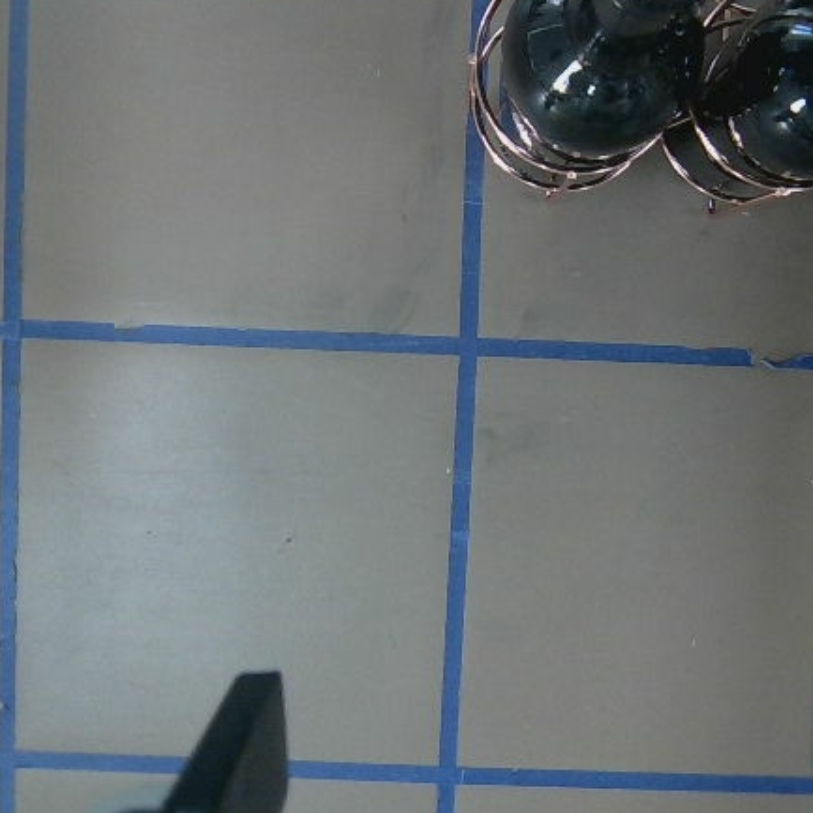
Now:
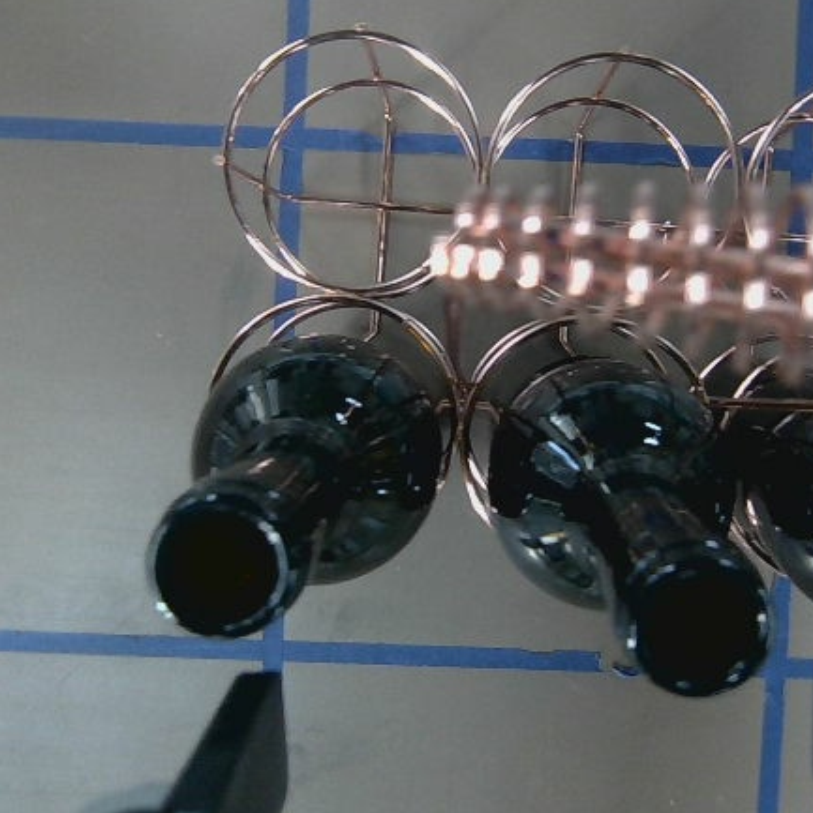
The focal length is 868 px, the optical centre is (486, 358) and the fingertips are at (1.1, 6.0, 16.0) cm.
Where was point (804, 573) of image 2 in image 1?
out of view
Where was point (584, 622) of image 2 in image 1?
[741, 320]
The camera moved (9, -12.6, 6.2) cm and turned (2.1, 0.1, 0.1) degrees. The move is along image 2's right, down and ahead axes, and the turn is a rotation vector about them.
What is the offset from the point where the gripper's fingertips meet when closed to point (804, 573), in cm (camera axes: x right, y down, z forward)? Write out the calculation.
Match in image 1: out of view, so can't triangulate
Estimated depth ≈ 25.6 cm
Right of the camera = (x - centre x) · depth / focal length = (804 - 486) · 25.6 / 868 = 9.4 cm
Down from the camera = (y - centre y) · depth / focal length = (573 - 358) · 25.6 / 868 = 6.3 cm
From the fingertips = (right, down, depth) - fingertips = (9.4, 6.3, 25.6) - (1.1, 6.0, 16.0) = (8.3, 0.3, 9.6) cm
If I closed now, would that point be between the fingertips? no
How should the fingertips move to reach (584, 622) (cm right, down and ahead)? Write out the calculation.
Match in image 1: (741, 320)
Lens distortion: small
With the camera's turn undone = (741, 320) rotated by (-2.1, -0.1, -0.1) degrees = (739, 351)
Shift in y = 351 - 622 = -271 px
Pixels from centre = 351 - 358 = -7 px
Depth = (focal length · move down - pixels from centre · move ahead) / shift = (868 · (-12.6) - (-7) · 6.2) / (-271) = (-10936.8 - (-43.4)) / (-271) = -10893.4 / (-271) = 40.2 cm
Right of the camera = (x - centre x) · depth / focal length = (584 - 486) · 40.2 / 868 = 4.5 cm
Down from the camera = (y - centre y) · depth / focal length = (622 - 358) · 40.2 / 868 = 12.2 cm
From the fingertips = (right, down, depth) - fingertips = (4.5, 12.2, 40.2) - (1.1, 6.0, 16.0) = (3.4, 6.2, 24.2) cm
If I closed now, would that point be between the fingertips? no
